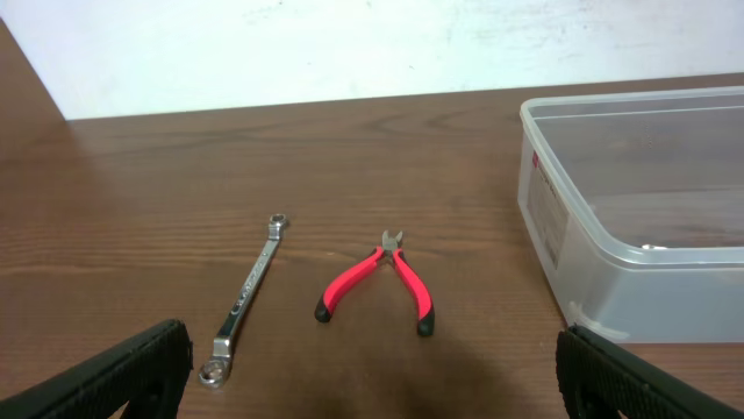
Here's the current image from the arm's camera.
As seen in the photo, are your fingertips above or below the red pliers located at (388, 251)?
below
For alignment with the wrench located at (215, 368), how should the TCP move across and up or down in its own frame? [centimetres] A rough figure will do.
left: 11 centimetres, down: 14 centimetres
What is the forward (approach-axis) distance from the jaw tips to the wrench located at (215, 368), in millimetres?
111 millimetres
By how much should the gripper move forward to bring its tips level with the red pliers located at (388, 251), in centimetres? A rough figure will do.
21 centimetres
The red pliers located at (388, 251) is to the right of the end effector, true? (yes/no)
yes
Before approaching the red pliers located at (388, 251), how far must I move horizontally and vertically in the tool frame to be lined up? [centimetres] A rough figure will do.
right: 1 centimetre / down: 10 centimetres
